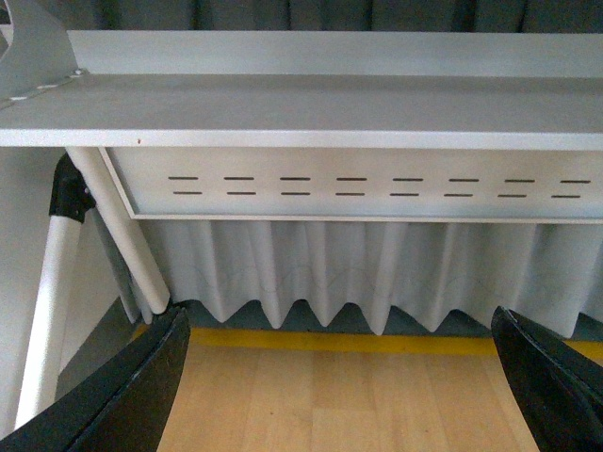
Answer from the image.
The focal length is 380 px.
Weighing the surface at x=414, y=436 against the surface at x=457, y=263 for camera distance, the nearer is the surface at x=414, y=436.
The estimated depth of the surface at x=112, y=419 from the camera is 0.067 metres.
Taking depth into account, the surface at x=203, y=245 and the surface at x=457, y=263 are 0.499 metres apart.
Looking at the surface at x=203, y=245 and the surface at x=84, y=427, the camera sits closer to the surface at x=84, y=427.
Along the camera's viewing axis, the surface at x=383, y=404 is 0.691 metres out.
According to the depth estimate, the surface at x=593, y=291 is 0.689 metres from the camera.
